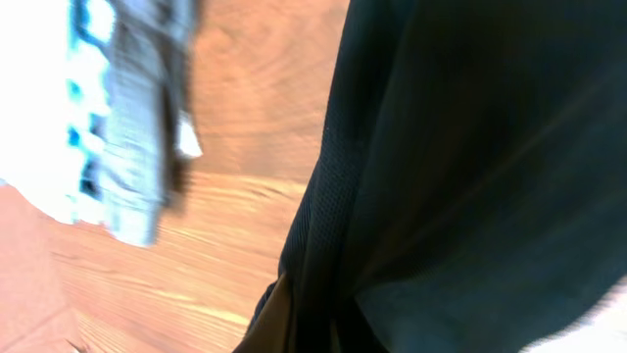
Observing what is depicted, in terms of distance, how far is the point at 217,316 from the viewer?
14.50 inches

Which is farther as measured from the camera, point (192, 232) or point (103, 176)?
point (192, 232)

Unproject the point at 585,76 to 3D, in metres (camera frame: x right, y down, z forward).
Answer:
(0.136, -0.051, 0.158)

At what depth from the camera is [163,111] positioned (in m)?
0.261

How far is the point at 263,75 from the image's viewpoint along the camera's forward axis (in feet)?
0.807

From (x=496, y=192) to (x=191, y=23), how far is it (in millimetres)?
258

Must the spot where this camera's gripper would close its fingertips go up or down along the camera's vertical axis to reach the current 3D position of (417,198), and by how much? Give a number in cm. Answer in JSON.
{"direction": "up", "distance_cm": 2.1}

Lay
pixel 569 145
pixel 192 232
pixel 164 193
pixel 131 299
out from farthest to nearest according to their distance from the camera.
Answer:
1. pixel 131 299
2. pixel 192 232
3. pixel 164 193
4. pixel 569 145

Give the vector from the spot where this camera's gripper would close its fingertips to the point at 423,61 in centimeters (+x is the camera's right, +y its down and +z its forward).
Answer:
(6.2, -9.9, 8.2)

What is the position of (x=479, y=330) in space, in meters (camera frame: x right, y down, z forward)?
(0.115, 0.107, 0.221)

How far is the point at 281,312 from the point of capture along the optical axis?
0.069 m

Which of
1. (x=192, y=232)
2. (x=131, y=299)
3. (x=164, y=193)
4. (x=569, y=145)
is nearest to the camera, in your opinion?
(x=569, y=145)

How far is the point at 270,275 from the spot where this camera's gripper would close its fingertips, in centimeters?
22.2

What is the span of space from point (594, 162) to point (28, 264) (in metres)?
0.739

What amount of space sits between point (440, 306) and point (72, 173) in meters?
0.311

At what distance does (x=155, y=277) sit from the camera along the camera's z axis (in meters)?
0.412

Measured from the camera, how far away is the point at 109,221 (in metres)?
0.294

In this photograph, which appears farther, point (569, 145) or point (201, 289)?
point (201, 289)

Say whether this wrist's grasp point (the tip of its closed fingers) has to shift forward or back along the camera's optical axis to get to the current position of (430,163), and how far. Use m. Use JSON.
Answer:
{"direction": "forward", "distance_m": 0.097}

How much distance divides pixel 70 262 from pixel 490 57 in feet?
2.154

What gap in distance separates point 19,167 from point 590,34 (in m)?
0.416

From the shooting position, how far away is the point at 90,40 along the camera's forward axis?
0.213 m

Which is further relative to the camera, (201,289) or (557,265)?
(201,289)

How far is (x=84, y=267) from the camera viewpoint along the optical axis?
507mm

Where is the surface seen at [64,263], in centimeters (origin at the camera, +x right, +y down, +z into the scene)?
(-43.3, 14.8, 54.3)

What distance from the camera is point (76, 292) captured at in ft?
1.819
